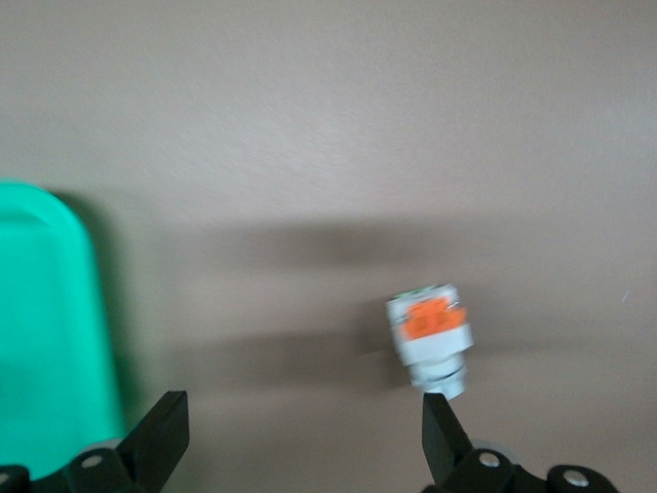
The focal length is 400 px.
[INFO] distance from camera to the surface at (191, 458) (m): 0.264
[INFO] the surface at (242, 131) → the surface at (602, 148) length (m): 0.221
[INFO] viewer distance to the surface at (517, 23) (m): 0.232
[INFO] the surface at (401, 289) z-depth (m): 0.254
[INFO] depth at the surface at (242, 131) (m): 0.234
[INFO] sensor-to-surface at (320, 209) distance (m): 0.243
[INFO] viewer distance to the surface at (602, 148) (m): 0.245
